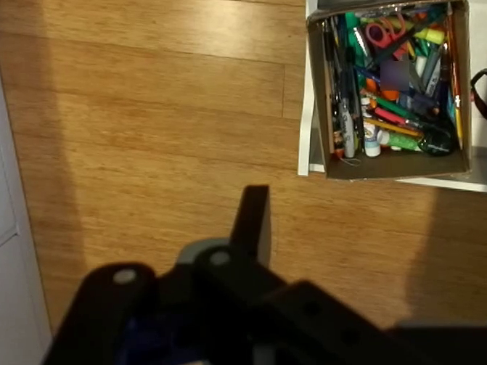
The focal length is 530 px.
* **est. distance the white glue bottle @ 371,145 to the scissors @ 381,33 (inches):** 6
